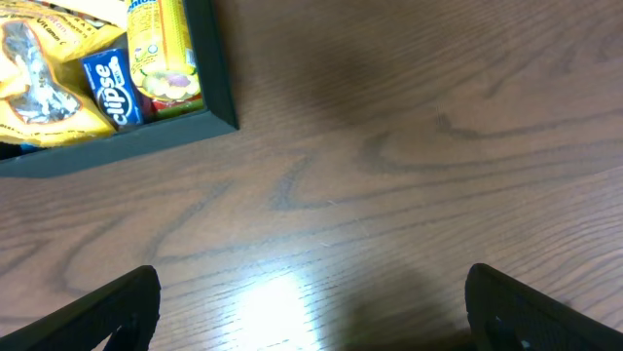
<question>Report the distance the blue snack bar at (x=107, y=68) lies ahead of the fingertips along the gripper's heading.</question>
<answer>7.8 inches</answer>
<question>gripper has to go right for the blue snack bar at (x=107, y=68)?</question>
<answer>nope</answer>
